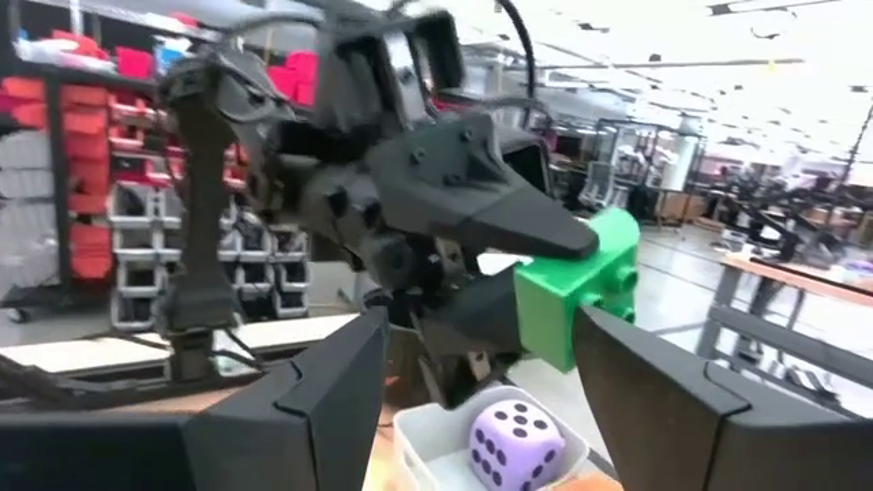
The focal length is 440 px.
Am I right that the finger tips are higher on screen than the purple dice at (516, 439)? Yes
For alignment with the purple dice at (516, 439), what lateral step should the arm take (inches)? Right 2.9 inches
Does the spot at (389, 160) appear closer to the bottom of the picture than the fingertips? No
